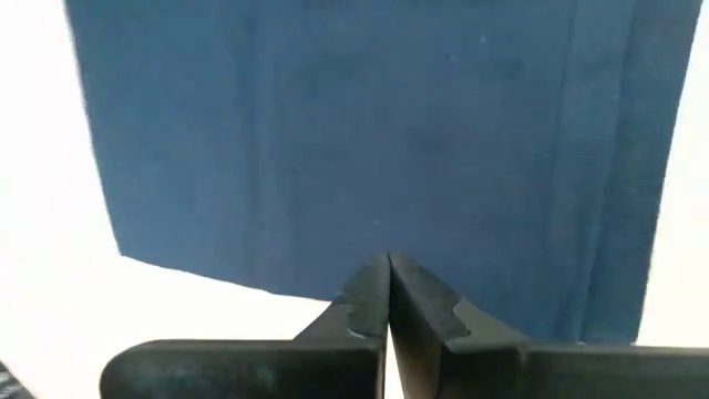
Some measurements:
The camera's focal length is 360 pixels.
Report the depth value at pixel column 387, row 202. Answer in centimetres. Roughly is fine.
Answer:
13
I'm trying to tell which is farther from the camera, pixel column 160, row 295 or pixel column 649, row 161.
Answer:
pixel column 160, row 295
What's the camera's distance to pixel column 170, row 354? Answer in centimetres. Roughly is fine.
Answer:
3
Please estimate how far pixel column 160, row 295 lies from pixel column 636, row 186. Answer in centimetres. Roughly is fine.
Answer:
22
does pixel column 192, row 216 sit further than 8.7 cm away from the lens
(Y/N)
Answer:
Y
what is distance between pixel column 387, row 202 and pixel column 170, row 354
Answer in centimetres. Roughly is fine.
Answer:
10
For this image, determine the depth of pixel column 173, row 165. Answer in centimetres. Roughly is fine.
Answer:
17
